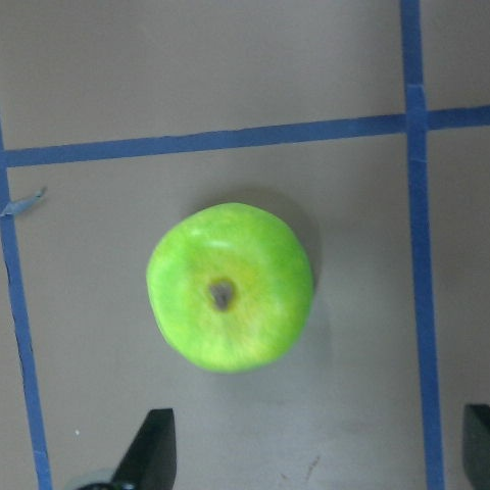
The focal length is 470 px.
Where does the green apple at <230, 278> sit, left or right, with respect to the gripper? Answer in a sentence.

With respect to the fingers, the green apple at <230, 278> is located on the left.

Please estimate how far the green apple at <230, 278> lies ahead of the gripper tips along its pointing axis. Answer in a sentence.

The forward offset of the green apple at <230, 278> from the gripper's fingertips along the gripper's pointing direction is 6.0 cm.

